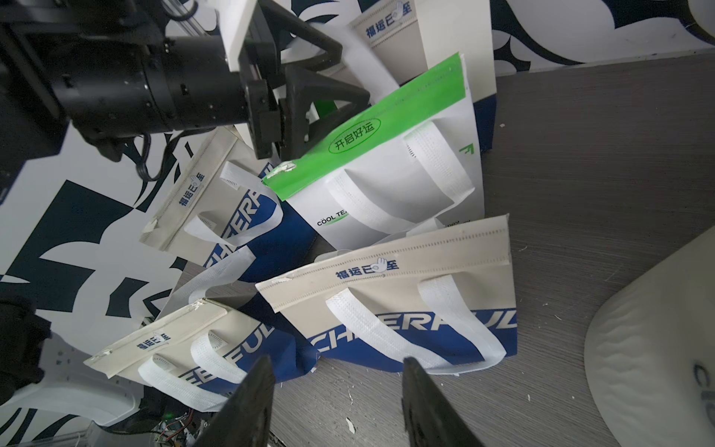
The answer for where the green-and-white bag at (386,182) is vertically in the image relative to the blue-and-white bags at (406,333) is up.
To line up with the blue-and-white bags at (406,333), the gripper should sidestep right.
To avoid the green-and-white bag at (386,182), the gripper should sidestep left.
